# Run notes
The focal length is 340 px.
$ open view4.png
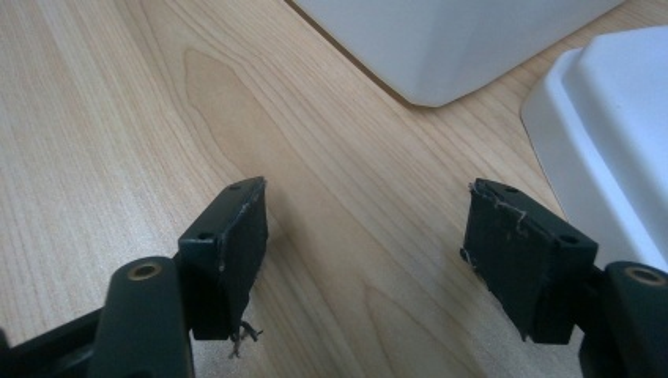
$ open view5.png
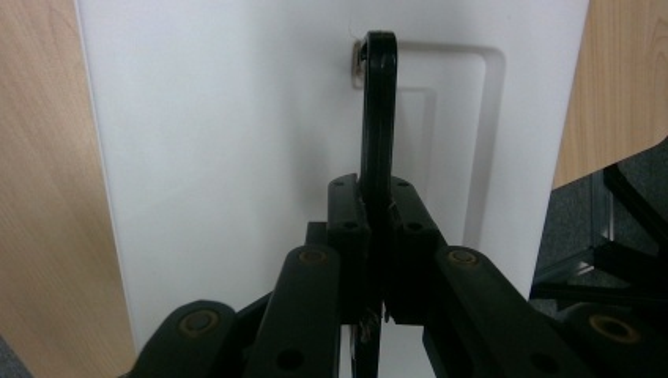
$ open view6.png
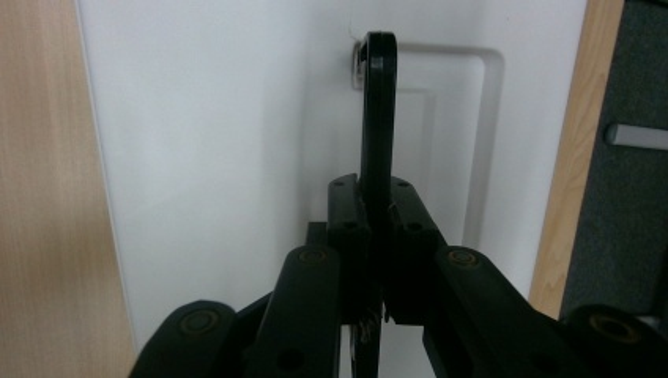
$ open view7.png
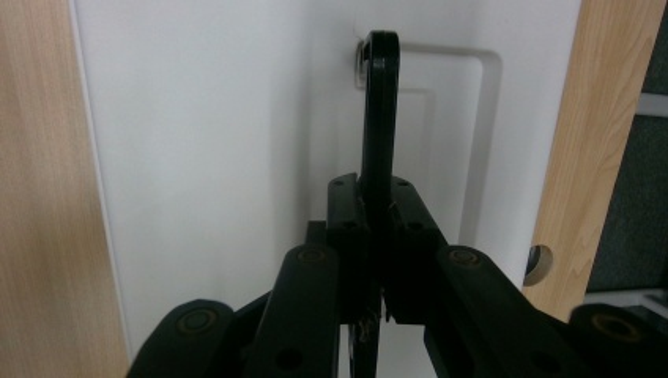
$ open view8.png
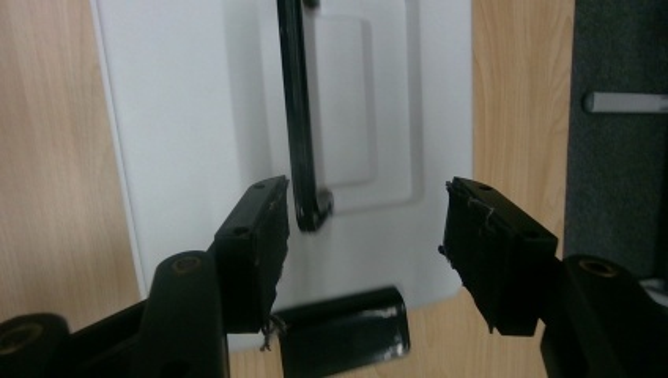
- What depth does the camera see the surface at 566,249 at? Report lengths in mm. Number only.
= 1242
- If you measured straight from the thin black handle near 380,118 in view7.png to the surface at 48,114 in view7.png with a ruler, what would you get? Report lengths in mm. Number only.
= 237
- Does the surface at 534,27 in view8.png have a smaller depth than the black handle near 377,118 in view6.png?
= no
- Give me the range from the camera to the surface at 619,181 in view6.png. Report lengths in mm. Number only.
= 1204
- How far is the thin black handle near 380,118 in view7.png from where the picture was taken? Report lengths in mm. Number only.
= 86
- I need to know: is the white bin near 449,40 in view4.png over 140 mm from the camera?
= no
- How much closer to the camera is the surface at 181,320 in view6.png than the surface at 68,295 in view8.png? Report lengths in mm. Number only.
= 208
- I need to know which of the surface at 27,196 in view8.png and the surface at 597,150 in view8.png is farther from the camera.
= surface at 597,150 in view8.png
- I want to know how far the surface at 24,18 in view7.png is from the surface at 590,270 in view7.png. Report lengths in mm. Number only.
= 550
